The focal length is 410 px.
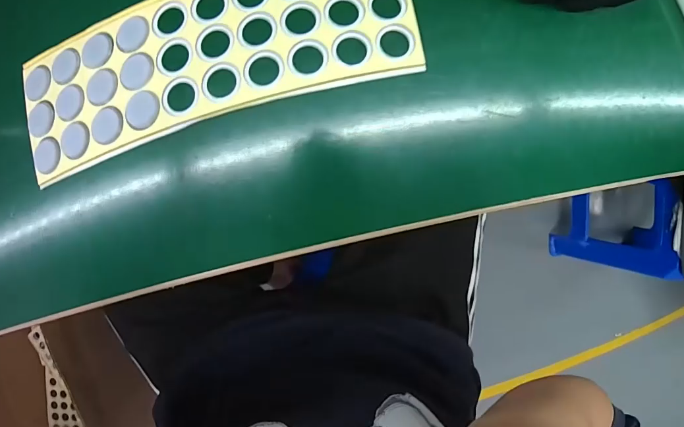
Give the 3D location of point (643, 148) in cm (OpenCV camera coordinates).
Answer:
(27.7, -7.2, 30.0)

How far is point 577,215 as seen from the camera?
37.18 inches

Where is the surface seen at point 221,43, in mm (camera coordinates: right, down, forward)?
(-90, -122, 264)

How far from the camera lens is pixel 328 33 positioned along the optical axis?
0.878ft

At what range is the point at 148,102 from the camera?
0.856ft

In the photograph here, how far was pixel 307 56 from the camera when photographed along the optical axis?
10.65 inches

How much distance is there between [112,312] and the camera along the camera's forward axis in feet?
1.666

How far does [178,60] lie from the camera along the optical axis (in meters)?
0.262

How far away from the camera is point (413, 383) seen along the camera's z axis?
373 millimetres

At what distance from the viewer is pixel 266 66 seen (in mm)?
269

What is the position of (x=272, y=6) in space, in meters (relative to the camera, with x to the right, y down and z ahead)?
(-0.056, -0.149, 0.262)

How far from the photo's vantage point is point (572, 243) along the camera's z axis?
3.234 feet
